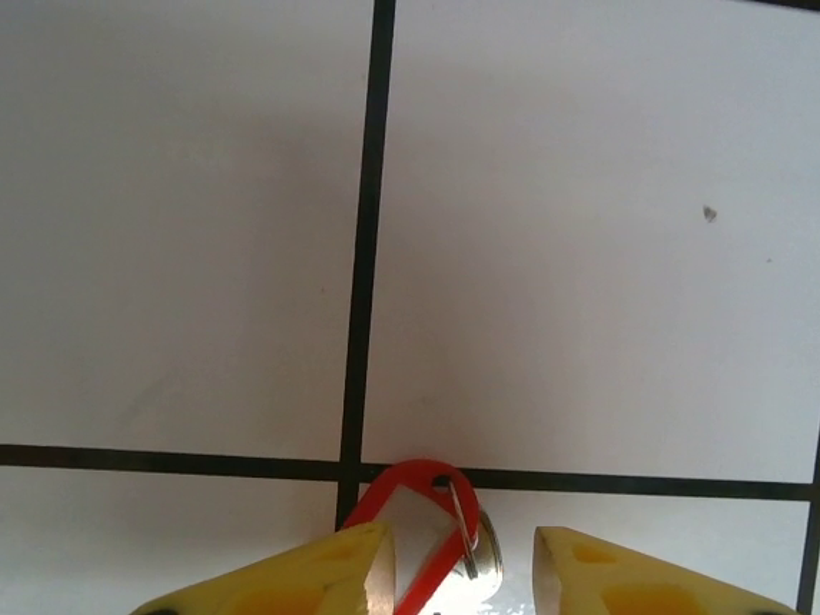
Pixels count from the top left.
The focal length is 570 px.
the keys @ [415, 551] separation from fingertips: 0.8 inches
